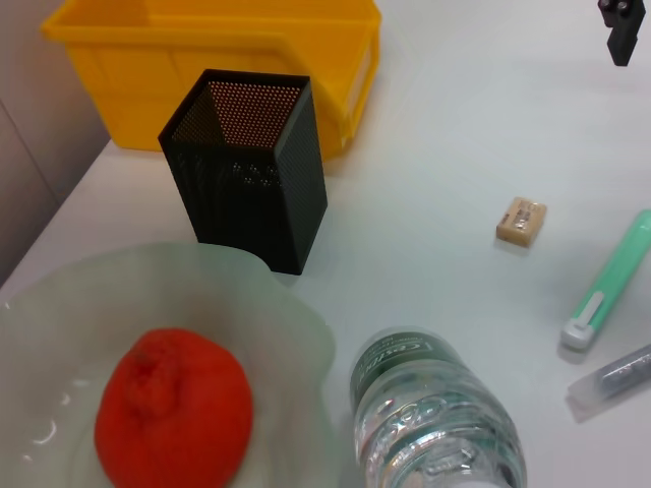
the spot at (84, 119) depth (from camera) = 56 centimetres
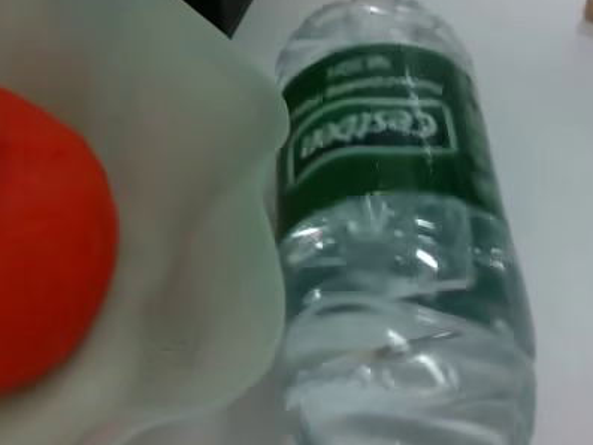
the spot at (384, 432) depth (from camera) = 19 centimetres
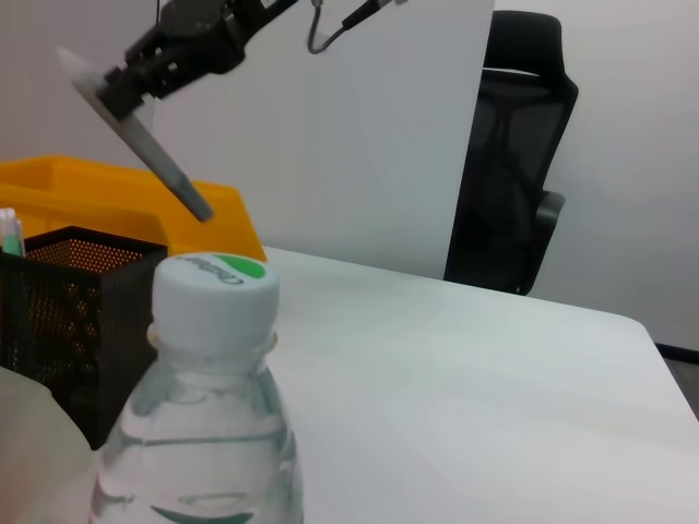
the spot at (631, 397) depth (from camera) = 56 centimetres
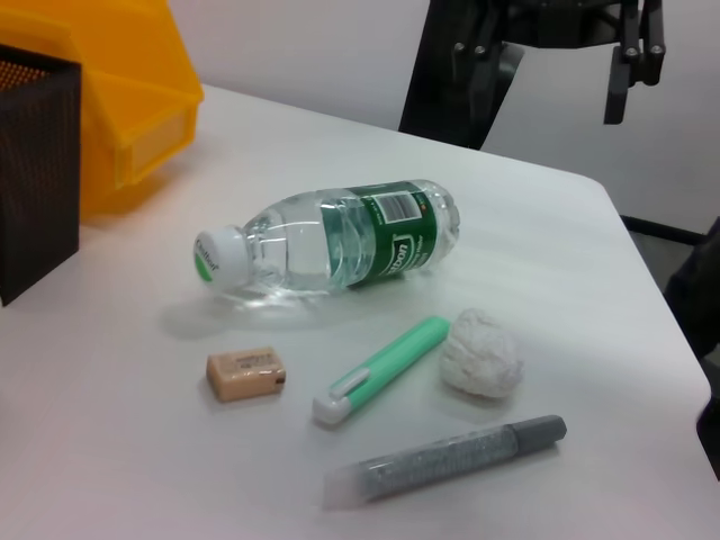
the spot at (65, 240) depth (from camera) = 39 centimetres
